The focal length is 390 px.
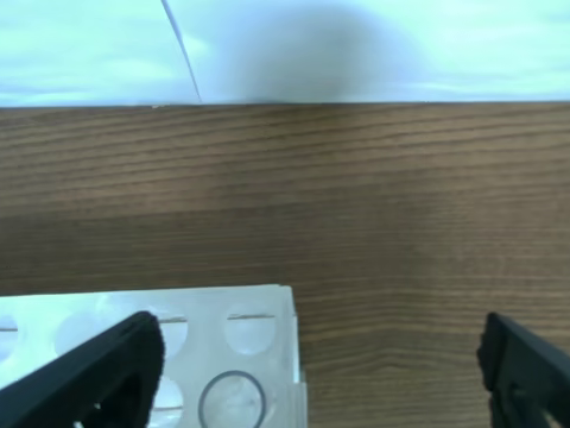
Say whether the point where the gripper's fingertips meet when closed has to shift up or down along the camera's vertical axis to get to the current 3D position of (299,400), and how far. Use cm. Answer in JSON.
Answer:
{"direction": "down", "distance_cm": 3.7}

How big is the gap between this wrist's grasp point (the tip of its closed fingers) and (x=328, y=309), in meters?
0.138

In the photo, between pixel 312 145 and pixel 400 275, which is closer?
pixel 400 275

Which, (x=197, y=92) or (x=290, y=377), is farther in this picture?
(x=197, y=92)

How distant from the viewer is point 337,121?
0.277 m

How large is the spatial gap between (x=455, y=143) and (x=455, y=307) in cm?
11.6

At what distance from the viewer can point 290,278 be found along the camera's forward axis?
9.38 inches

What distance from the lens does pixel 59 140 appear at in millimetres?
278

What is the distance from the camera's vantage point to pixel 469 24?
21.8 centimetres

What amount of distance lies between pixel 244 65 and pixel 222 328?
17.7 cm

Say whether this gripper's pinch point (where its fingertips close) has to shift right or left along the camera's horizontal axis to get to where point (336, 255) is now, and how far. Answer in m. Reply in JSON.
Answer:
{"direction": "right", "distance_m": 0.023}

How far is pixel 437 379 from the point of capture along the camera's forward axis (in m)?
0.214

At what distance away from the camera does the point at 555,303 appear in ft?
0.738

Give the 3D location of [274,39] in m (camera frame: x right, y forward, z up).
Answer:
(-0.005, 0.233, 0.104)

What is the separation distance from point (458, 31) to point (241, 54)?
0.132 m

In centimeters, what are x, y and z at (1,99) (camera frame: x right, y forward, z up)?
(-19.4, 28.6, 7.9)

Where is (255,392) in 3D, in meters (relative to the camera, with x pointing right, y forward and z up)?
(-0.010, 0.136, -0.062)

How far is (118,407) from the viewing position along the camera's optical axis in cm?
8.1

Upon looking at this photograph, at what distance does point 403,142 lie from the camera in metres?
0.269

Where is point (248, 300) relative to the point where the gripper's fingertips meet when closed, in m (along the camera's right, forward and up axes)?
(-0.023, 0.044, -0.001)

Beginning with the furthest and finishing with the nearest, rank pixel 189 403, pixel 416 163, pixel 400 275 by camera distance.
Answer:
1. pixel 416 163
2. pixel 400 275
3. pixel 189 403

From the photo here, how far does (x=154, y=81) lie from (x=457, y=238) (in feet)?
0.735

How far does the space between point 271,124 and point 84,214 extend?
5.31 inches

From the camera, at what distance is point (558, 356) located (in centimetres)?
6.5

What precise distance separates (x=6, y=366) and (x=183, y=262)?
4.34 inches

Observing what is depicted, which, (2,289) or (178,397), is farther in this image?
(2,289)

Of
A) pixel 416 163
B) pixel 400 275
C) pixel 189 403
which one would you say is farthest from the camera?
pixel 416 163
